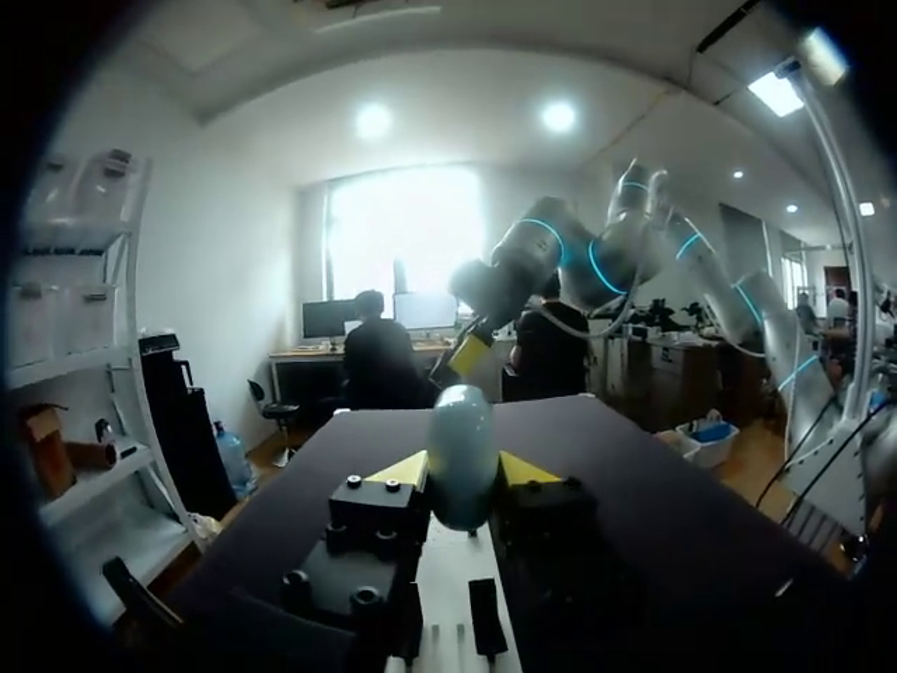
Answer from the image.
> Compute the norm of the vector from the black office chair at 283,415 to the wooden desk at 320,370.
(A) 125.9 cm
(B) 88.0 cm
B
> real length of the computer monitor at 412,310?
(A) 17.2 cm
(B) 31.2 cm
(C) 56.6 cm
C
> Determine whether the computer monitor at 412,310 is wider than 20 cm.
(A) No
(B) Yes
B
